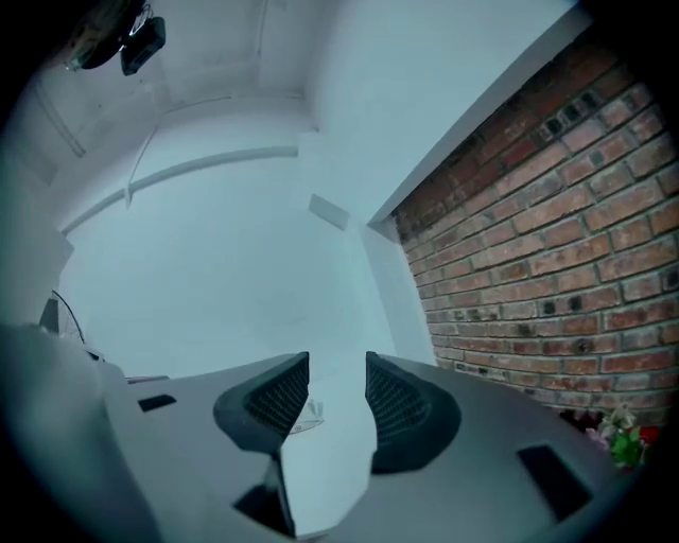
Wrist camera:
* **pixel column 283, row 250 range from camera:** 75.3 centimeters
* **pixel column 308, row 232 distance to camera:** 81.3 centimeters
* **pixel column 394, row 269 depth estimate:** 72.7 centimeters
* **dist pixel column 398, row 154 to pixel column 283, row 250:** 62.8 centimeters
* **lens-to-pixel column 233, row 205 distance:** 72.6 centimeters
* **pixel column 398, row 154 depth:** 43.9 centimeters
* **dist pixel column 394, row 269 to pixel column 397, row 325:** 25.1 centimeters
* **pixel column 215, row 240 observed depth:** 66.1 centimeters
